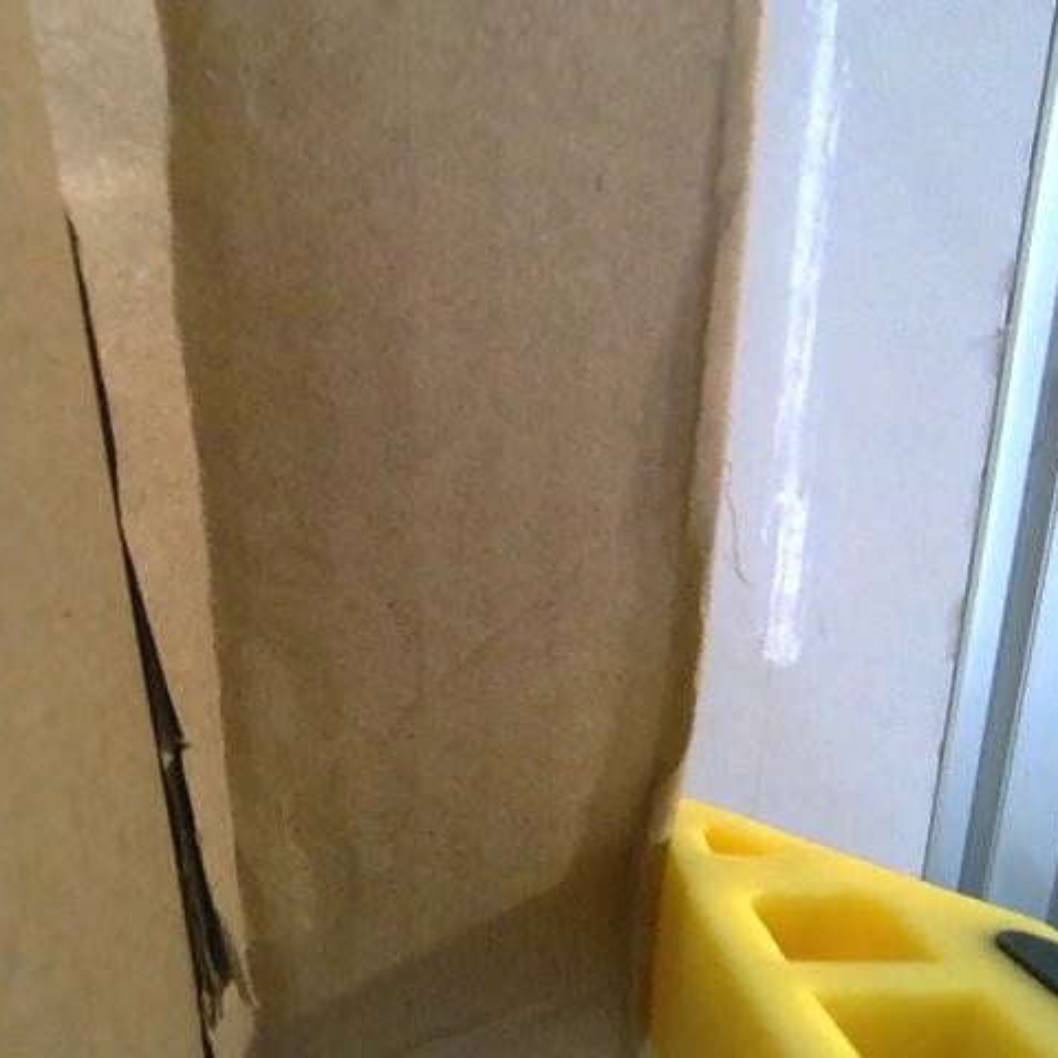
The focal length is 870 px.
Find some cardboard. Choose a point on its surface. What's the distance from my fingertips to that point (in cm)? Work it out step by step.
Where the fingertips would meet: at (430, 850), depth ≈ 9.4 cm
Cardboard: at (450, 225), depth ≈ 6.4 cm
Ahead = object depth - fingertip depth = 6.4 - 9.4 = -3.0 cm
Right of the fingertips ≈ 0.1 cm
Down from the fingertips ≈ -5.7 cm
Total distance = √(ahead² + right² + down²) = √((-3.0)² + 0.1² + (-5.7)²) = 6.4 cm
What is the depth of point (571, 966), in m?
0.081
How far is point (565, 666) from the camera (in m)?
0.073
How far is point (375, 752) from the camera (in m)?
0.074
